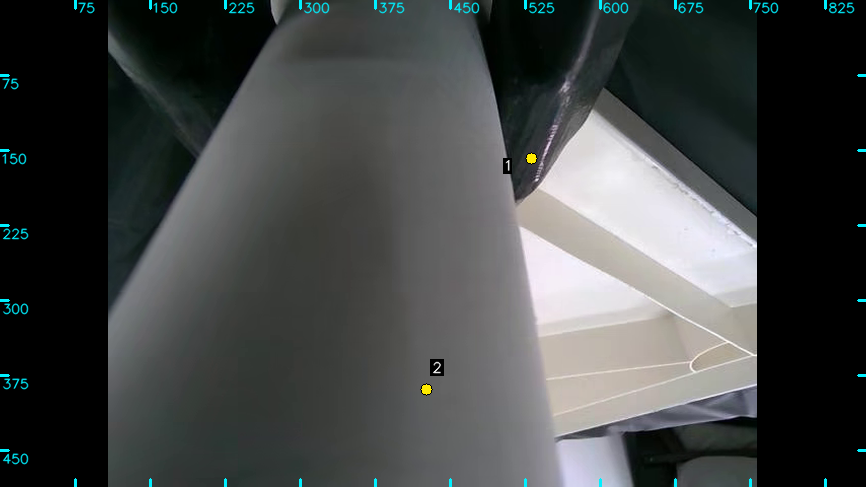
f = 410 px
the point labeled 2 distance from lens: 4.5cm
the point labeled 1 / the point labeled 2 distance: 4.0cm
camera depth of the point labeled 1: 6.5cm
